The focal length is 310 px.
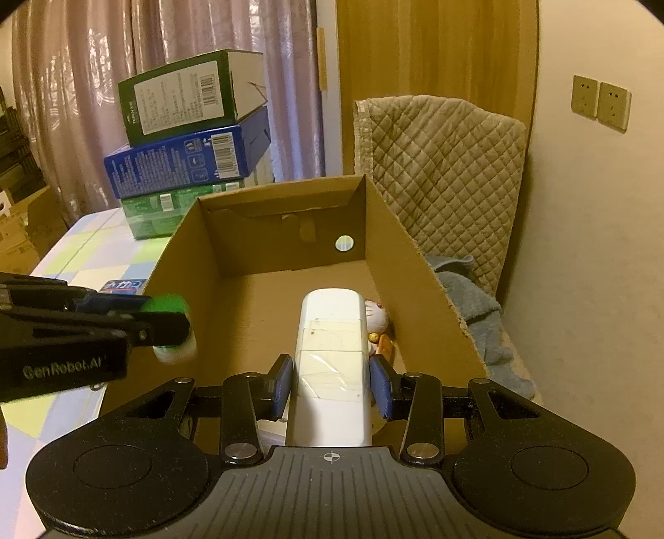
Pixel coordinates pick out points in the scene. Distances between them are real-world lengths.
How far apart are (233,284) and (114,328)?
30.3 centimetres

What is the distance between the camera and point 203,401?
0.274 feet

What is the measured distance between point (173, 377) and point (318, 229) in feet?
0.822

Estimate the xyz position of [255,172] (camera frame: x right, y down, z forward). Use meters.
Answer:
(-0.131, -0.197, 0.496)

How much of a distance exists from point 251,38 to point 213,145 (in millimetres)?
1058

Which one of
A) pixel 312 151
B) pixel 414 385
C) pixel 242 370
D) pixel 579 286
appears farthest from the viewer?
pixel 312 151

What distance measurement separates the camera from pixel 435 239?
709mm

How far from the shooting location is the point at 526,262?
29.43 inches

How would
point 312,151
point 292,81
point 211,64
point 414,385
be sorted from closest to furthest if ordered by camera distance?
point 414,385, point 211,64, point 292,81, point 312,151

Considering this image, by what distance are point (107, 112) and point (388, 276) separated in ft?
5.604

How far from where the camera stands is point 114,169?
0.429 meters

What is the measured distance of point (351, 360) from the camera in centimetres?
14.0

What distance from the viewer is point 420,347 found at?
9.58 inches

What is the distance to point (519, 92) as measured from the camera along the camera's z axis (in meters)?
0.546

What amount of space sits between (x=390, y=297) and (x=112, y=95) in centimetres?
170.2

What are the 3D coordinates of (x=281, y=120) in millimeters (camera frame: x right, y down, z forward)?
(-240, -808, 1334)

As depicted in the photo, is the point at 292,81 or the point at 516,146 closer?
the point at 516,146

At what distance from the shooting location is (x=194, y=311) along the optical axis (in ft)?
1.008

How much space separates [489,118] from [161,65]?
140.4cm

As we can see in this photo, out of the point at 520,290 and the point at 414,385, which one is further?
the point at 520,290

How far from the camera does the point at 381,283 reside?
363mm

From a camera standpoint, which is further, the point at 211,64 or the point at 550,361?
the point at 550,361

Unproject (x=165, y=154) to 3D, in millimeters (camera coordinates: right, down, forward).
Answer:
(-274, -219, 425)
